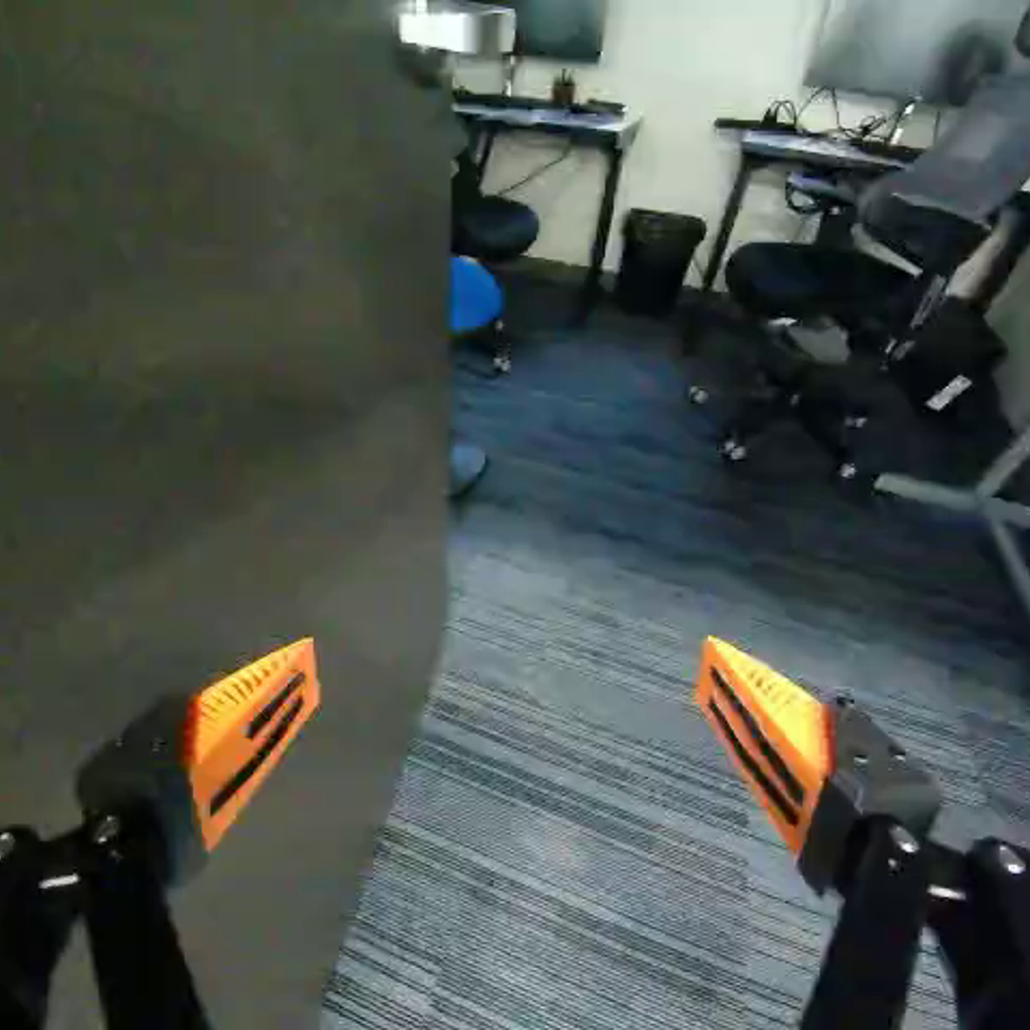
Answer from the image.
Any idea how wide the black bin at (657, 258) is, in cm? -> About 32.6 centimeters
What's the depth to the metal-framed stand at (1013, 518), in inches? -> About 57.7 inches
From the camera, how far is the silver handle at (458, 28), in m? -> About 0.348 meters
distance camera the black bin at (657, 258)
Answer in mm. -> About 2387 millimeters
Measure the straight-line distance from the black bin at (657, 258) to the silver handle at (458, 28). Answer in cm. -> About 238.3 centimeters
